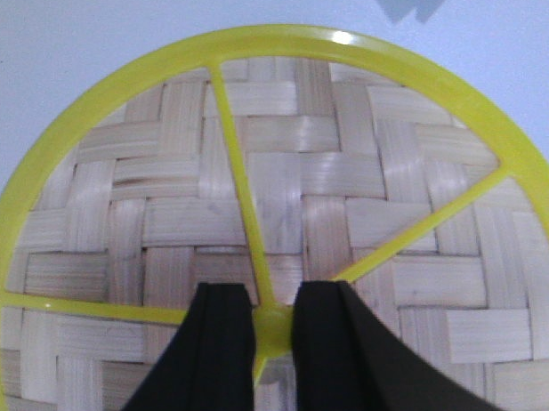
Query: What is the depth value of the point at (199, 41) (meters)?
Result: 0.166
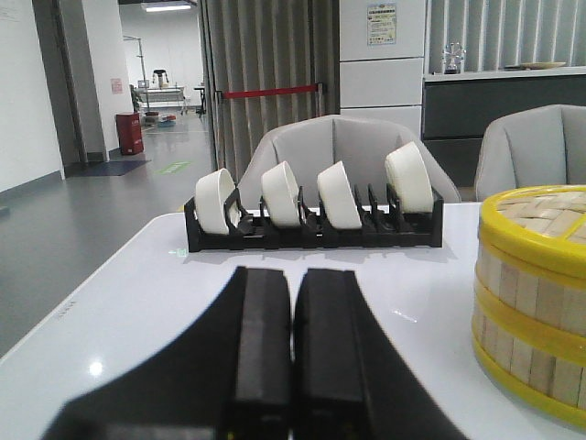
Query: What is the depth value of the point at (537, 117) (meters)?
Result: 1.072
